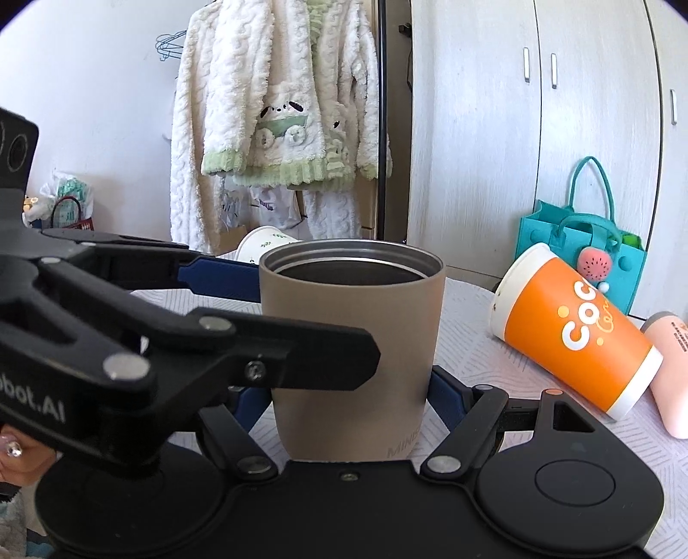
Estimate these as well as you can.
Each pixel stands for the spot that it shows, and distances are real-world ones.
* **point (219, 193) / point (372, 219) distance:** 52 centimeters
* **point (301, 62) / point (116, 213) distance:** 99 centimeters
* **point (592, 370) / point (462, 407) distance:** 14 centimeters
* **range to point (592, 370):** 16 centimeters
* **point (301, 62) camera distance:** 55 centimeters
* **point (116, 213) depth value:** 104 centimeters
